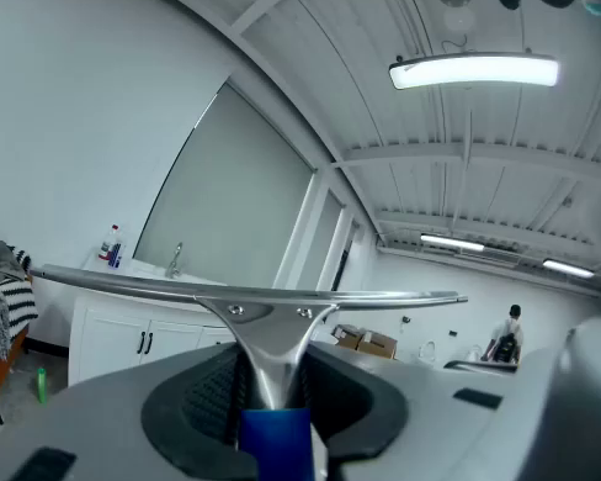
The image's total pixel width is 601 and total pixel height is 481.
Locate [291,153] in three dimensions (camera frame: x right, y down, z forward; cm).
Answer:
(-9.3, -106.2, 217.5)

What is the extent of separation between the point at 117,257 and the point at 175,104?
111.3 centimetres

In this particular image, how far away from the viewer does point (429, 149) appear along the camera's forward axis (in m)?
1.854

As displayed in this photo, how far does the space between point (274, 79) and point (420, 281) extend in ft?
16.403

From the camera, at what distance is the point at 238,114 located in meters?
1.537

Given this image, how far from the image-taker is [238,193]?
1693 millimetres

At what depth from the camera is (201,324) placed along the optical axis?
88.8 cm

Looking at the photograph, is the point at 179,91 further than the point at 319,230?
No

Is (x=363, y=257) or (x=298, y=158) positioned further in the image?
(x=363, y=257)

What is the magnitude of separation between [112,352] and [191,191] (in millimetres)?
1245

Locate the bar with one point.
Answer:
(260, 299)

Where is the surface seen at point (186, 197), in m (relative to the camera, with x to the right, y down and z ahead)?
(-0.907, -0.357, 1.314)

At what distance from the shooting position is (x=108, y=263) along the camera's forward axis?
27.07 inches

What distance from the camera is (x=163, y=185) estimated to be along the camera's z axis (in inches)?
45.20

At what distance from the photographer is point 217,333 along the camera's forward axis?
97.9 centimetres

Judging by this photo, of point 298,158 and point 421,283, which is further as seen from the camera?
point 421,283

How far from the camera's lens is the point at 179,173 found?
1230 mm

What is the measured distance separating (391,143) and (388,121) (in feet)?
1.141
